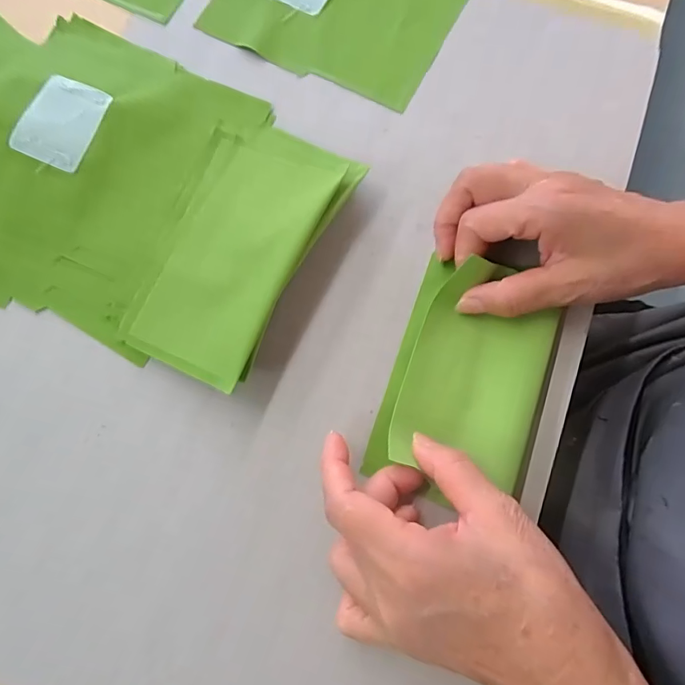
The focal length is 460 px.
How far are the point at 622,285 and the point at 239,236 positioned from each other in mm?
216

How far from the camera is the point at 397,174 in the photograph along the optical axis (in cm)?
30.5

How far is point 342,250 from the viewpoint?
11.67 inches

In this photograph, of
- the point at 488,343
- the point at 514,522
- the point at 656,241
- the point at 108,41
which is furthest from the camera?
the point at 108,41

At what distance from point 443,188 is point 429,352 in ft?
0.36

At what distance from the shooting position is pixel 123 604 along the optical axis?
24.4 centimetres

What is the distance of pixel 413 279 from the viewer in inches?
11.58

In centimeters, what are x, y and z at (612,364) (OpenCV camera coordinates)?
(22.4, 1.8, 38.2)

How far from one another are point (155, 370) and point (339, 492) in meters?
0.14

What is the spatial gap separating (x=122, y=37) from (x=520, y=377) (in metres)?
0.36

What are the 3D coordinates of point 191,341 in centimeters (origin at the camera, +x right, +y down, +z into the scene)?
(-8.6, 0.0, 26.2)

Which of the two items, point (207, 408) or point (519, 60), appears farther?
point (519, 60)

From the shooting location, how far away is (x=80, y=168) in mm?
290

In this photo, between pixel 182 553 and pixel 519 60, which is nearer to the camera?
pixel 182 553

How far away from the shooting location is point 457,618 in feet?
0.60

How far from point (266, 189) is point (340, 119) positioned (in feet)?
0.26

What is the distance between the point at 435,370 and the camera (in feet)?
0.91

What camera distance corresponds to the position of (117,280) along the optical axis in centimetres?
27.9

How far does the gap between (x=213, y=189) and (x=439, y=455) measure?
8.33 inches

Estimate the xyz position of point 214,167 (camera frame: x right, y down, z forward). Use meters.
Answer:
(-0.083, -0.113, 0.296)

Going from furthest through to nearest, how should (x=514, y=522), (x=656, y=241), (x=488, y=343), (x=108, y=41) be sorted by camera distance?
(x=108, y=41)
(x=488, y=343)
(x=656, y=241)
(x=514, y=522)

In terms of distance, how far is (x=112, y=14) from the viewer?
0.33 meters

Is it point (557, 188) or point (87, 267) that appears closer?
point (557, 188)
